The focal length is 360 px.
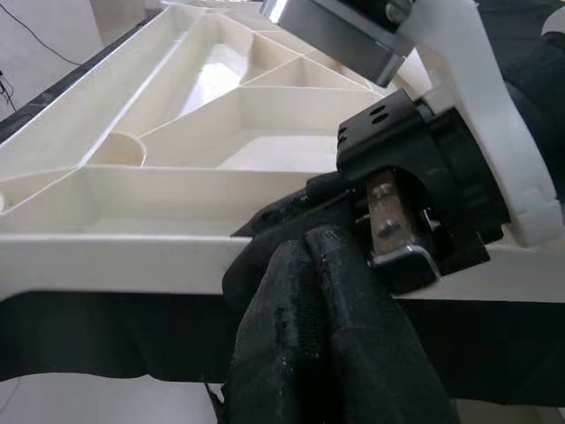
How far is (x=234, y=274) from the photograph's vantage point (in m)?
0.15

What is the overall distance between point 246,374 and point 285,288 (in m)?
0.02

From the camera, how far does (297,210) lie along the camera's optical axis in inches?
5.85

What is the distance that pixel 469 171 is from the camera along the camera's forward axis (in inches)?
4.04

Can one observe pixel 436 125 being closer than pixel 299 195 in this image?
Yes

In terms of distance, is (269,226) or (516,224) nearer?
(516,224)

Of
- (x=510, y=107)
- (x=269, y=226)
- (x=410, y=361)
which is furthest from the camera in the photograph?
(x=269, y=226)

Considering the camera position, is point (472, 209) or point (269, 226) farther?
point (269, 226)

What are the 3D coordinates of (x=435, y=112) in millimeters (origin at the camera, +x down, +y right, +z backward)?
(-30, 46, -109)

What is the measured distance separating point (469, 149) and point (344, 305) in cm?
6.6

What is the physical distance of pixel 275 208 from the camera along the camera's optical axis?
0.512 ft

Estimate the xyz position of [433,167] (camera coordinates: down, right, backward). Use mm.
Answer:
(-13, 43, -105)

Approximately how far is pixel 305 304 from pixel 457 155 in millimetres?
68

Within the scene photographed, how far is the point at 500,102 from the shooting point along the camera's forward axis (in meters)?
0.10

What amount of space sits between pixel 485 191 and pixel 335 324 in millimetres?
69

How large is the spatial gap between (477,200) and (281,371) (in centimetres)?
8.0

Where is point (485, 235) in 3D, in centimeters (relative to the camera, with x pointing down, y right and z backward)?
(0.7, 6.1, -10.9)

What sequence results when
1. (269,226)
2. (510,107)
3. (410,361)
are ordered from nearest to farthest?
(410,361) → (510,107) → (269,226)

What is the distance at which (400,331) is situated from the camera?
60mm

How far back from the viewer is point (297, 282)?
0.07 meters

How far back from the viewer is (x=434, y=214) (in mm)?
108

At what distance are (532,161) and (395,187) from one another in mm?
38

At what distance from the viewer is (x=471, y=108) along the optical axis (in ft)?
0.32
